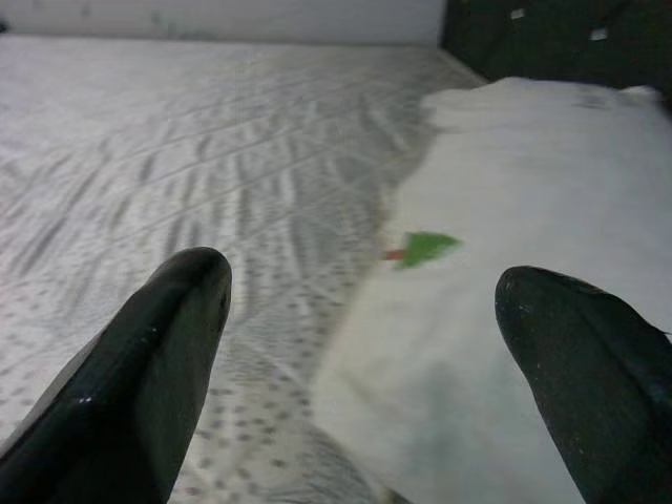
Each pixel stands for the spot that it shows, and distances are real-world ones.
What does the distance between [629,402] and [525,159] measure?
1.085 feet

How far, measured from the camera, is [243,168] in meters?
0.637

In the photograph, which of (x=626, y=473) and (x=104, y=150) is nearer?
(x=626, y=473)

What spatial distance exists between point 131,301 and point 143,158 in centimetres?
64.8

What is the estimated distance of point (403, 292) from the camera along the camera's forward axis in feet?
0.947

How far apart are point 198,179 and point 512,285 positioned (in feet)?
1.882

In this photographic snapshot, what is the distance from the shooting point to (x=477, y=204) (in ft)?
1.068

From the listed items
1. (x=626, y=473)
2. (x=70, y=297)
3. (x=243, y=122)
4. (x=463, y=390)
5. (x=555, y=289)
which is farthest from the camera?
(x=243, y=122)

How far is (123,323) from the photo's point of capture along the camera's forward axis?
0.219ft

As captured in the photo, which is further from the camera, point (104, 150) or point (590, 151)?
point (104, 150)

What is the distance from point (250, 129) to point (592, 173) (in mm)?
579

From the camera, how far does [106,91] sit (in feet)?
2.843

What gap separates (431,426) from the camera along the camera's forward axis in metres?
0.246

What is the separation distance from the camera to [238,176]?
616 millimetres

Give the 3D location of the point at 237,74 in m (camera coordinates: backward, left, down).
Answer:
(-1.010, 0.242, -0.421)

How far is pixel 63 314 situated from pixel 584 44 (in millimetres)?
863

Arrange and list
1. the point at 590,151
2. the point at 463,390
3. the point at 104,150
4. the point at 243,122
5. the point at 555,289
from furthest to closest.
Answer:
the point at 243,122
the point at 104,150
the point at 590,151
the point at 463,390
the point at 555,289

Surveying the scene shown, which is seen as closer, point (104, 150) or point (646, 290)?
point (646, 290)

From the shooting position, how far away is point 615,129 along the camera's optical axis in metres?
0.382

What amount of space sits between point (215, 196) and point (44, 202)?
213 millimetres

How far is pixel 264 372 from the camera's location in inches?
14.02

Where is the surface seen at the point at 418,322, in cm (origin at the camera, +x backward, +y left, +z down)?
(-26.8, -5.0, 4.6)

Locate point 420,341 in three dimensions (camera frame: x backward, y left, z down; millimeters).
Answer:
(-261, -50, 56)
